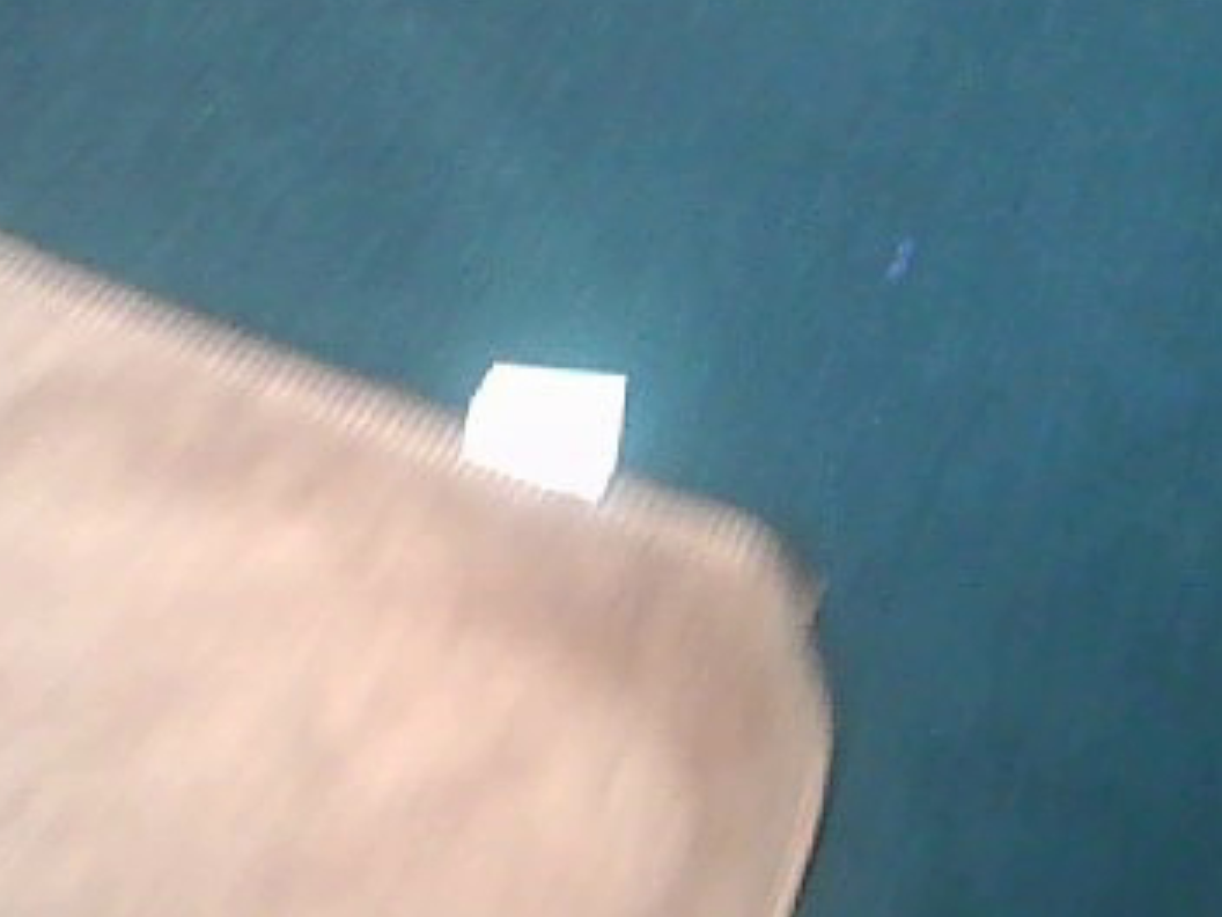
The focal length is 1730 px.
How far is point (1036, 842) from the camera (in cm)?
29.6
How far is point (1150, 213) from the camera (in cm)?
33.9
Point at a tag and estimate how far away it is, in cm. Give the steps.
Location: (546, 425)
Endpoints: (468, 415), (622, 441)
Size in pixels = sqrt((622 - 468)^2 + (441 - 415)^2) = 156 px
True size: about 2.9 cm
Depth = focal length * true size / size in pixels = 1730 * 2.9 / 156 = 32.2 cm
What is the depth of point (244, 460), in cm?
31.9
